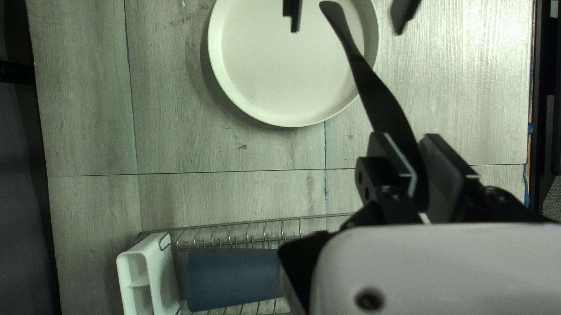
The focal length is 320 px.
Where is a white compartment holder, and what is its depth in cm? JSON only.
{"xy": [160, 294], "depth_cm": 46.3}
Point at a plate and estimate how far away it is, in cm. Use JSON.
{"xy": [281, 69], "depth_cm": 48.2}
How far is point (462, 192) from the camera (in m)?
0.120
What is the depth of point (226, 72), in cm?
48.2
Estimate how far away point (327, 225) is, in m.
0.508
